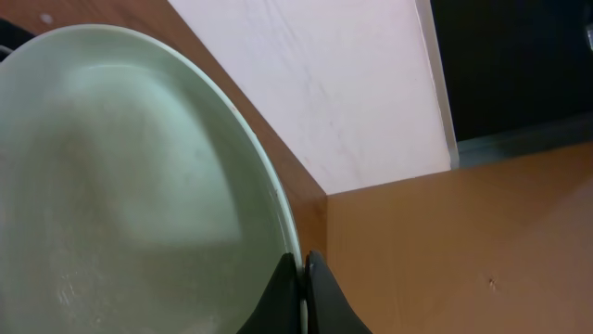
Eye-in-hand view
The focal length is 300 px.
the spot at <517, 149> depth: 0.73 m
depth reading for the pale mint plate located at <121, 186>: 0.12 m
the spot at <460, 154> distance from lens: 0.78 m
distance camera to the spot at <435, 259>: 0.67 m
